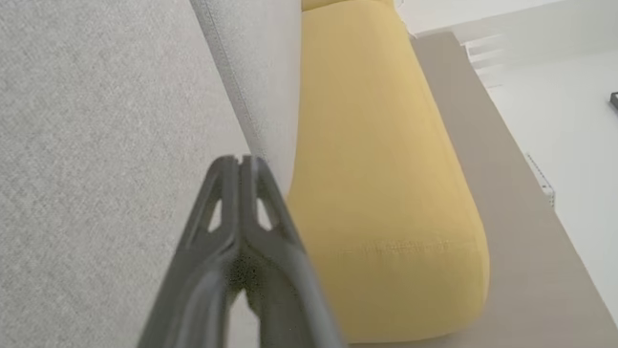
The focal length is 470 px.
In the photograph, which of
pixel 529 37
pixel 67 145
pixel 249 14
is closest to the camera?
pixel 67 145

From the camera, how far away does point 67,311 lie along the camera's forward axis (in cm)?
19.3

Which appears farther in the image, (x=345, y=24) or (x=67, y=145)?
(x=345, y=24)

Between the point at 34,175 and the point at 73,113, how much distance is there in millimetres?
40

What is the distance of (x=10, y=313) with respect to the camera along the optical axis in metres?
0.17

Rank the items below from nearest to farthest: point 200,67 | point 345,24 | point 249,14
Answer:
point 200,67 < point 249,14 < point 345,24

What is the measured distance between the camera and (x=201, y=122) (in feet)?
1.21

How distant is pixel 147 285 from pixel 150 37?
0.16 metres

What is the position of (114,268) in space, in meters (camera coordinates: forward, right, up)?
(0.227, -0.097, -0.048)

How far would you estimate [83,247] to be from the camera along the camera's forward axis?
0.21 metres

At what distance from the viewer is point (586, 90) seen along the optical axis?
1.95 meters

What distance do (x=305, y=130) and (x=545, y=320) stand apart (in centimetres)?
62.0

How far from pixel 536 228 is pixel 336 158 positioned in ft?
1.70

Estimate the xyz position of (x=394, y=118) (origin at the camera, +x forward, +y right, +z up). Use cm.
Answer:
(110.2, 19.1, 12.9)

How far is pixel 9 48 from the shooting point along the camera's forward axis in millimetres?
173

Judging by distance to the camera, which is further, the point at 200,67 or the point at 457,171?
the point at 457,171

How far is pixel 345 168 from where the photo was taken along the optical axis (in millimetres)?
994

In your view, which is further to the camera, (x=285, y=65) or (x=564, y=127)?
(x=564, y=127)

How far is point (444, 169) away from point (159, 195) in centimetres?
79.0

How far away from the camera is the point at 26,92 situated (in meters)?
0.18

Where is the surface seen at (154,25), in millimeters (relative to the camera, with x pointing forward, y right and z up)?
(310, -108, 105)

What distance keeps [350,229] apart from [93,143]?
0.69 meters

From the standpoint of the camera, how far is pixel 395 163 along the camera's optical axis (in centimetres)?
98.6
